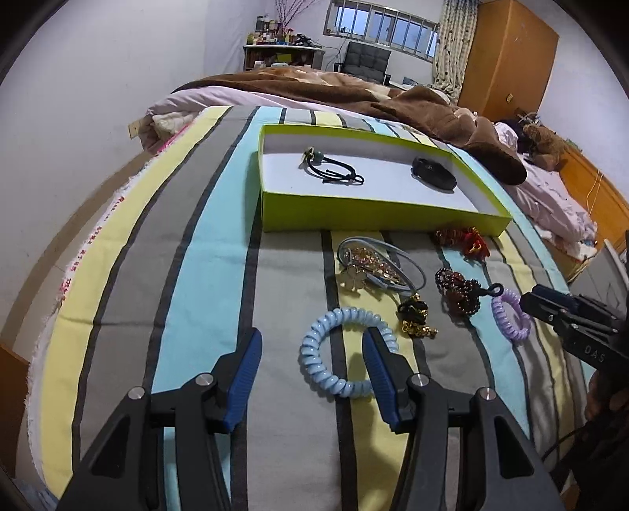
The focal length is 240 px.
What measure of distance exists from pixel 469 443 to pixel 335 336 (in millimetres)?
92

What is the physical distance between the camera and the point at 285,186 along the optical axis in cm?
21.0

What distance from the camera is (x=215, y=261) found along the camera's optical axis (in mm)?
150

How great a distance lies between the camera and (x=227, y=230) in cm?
16.7

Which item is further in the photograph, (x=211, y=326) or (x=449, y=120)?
(x=449, y=120)

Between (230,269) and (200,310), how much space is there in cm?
3.4

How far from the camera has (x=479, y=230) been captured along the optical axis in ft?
0.690

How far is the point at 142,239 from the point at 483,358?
263mm

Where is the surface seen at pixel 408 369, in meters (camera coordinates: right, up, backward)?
(0.037, -0.037, -0.081)

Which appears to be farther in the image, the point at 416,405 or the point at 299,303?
the point at 299,303

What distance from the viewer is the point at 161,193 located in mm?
186

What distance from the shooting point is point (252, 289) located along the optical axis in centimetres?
14.2

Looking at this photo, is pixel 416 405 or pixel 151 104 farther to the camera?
pixel 151 104

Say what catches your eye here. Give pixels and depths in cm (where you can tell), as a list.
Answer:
- purple coil tie [511,319]
- black band [434,178]
- light blue coil tie [346,352]
- wooden wardrobe [507,51]
- brown blanket [354,89]: 66.3 cm
- black cord bracelet [332,169]

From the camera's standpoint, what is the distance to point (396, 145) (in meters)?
0.277

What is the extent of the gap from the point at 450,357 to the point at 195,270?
0.173 metres

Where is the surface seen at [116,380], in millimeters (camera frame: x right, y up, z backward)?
(-107, -60, -90)

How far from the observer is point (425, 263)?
0.179 meters
